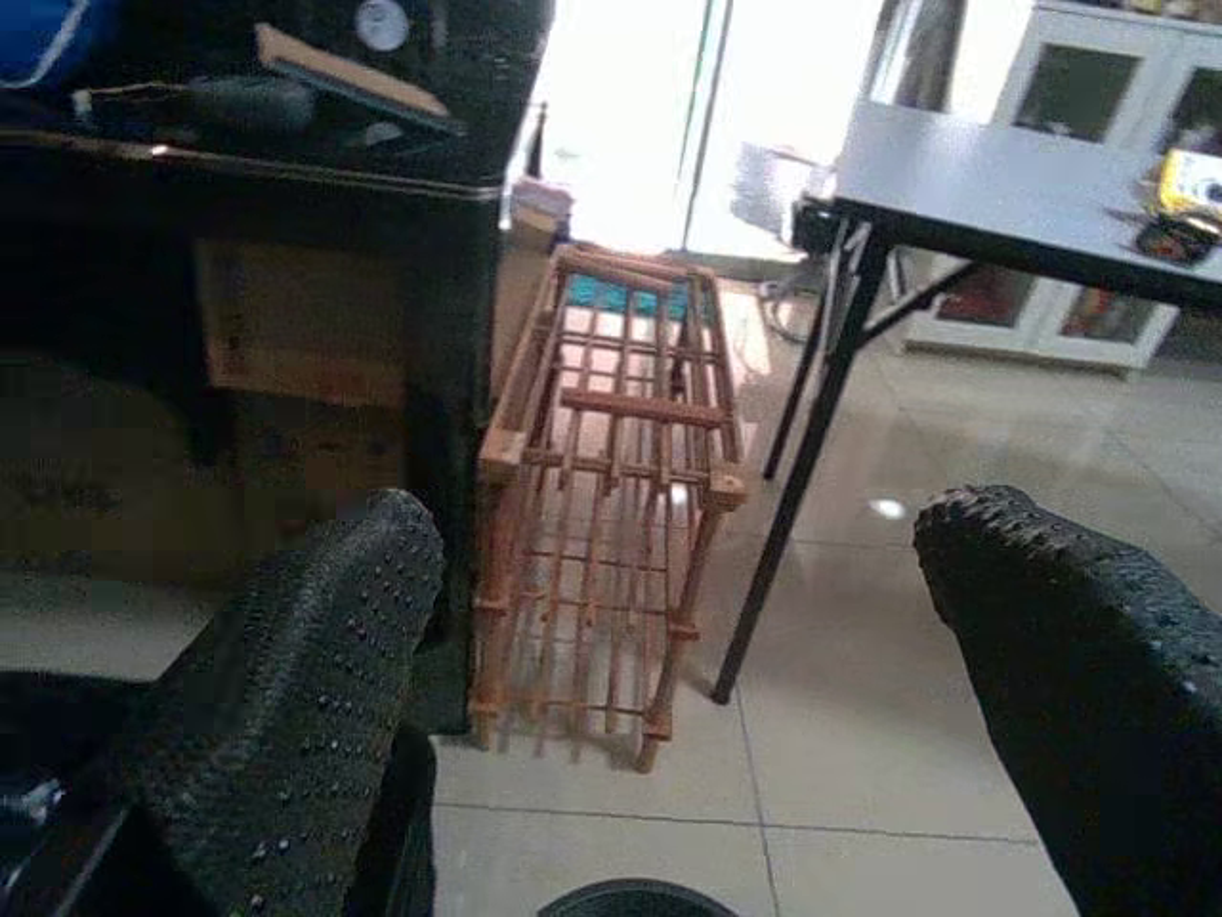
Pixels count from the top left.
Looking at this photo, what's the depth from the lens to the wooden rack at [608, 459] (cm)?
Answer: 72 centimeters
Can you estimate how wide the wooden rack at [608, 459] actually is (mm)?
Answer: 223 millimeters
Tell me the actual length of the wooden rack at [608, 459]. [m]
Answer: 0.63 meters
